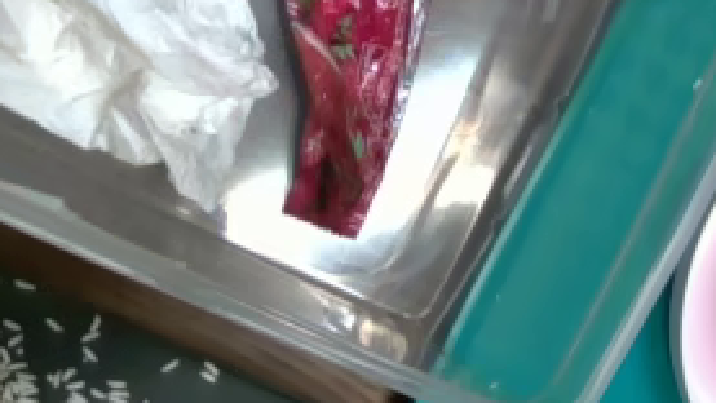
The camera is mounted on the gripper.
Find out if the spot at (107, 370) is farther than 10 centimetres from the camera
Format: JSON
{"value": true}
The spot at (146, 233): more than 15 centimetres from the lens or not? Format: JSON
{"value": true}
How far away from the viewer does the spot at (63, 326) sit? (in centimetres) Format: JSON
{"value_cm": 28.3}
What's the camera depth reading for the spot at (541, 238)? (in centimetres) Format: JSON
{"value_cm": 30.9}
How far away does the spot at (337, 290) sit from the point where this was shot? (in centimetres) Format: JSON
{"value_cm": 30.9}
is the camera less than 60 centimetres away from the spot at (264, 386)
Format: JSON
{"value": true}
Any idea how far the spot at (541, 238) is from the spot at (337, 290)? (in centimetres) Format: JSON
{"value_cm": 7.7}
